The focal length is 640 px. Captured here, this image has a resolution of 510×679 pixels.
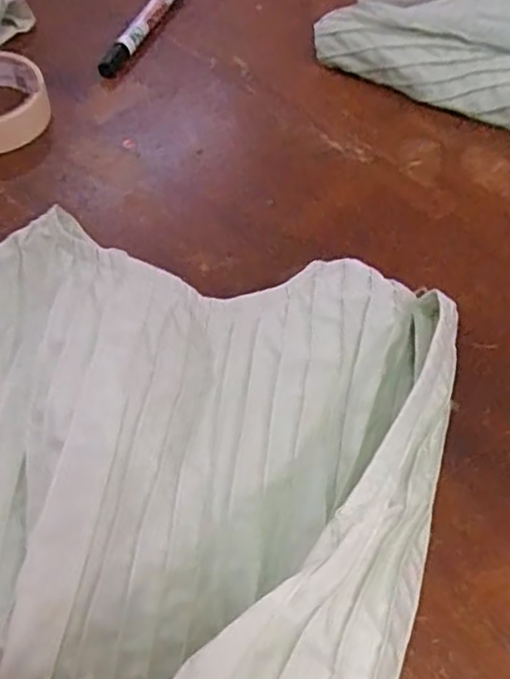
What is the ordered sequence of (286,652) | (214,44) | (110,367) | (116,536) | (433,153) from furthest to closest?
(214,44) → (433,153) → (110,367) → (116,536) → (286,652)

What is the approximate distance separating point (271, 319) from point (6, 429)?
0.473 ft

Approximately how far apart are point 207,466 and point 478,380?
158mm

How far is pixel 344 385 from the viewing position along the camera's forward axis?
0.330 m

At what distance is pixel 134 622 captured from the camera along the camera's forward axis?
25.3 cm

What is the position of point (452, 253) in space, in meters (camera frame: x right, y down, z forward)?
(0.124, -0.054, 0.413)

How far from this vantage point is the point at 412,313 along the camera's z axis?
0.359 meters

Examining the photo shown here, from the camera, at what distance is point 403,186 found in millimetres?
446

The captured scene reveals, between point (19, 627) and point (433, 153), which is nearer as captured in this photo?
point (19, 627)

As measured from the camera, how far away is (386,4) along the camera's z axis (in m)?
0.517

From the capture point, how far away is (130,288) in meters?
0.317

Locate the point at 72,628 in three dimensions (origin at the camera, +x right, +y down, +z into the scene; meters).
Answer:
(-0.072, 0.114, 0.245)

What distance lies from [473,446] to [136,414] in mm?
172

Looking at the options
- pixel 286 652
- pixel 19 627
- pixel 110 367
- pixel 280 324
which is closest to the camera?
pixel 286 652

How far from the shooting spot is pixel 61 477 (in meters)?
0.269

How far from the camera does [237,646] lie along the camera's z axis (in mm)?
202

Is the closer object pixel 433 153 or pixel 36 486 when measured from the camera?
pixel 36 486

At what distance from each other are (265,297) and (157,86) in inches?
9.73

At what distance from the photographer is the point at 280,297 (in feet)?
1.156

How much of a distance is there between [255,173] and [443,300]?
174 millimetres

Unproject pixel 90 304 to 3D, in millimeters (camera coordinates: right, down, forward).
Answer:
(-80, -17, 312)

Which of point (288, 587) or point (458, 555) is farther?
point (458, 555)

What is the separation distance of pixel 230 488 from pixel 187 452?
1.05 inches
